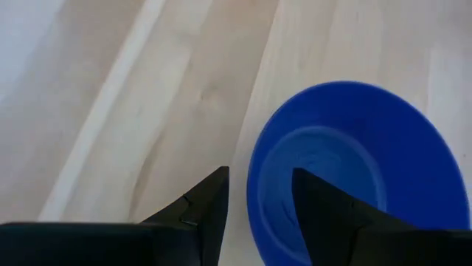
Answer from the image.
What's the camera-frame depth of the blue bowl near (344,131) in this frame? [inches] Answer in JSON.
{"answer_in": 6.3}

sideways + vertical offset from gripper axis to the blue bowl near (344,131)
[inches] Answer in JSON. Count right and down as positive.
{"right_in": 2.4, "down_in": -0.1}

